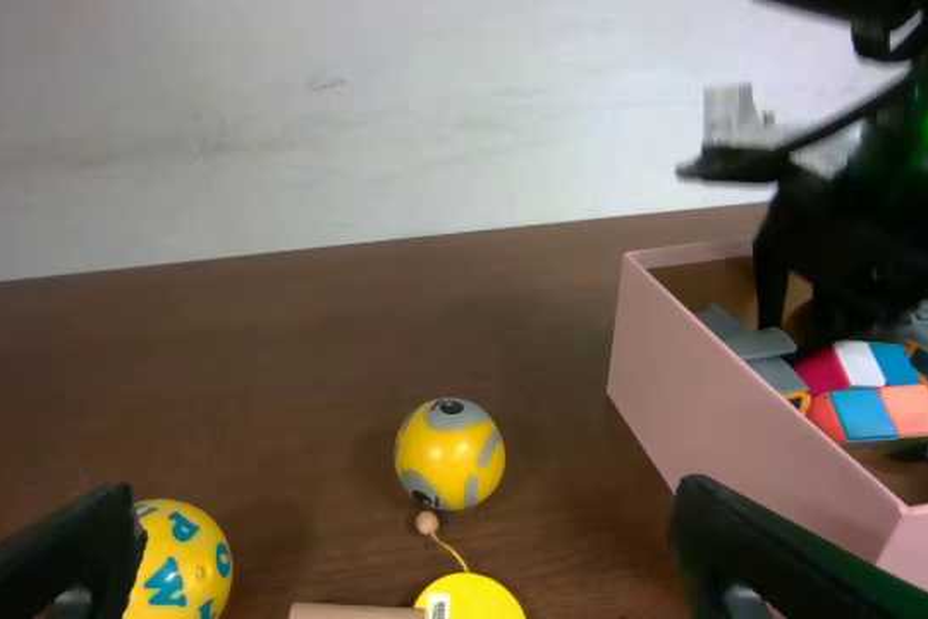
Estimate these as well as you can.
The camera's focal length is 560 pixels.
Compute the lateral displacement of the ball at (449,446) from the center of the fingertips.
1.9cm right
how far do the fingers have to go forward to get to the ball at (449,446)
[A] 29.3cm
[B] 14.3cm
[B]
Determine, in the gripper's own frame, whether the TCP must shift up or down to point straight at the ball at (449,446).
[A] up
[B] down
[B]
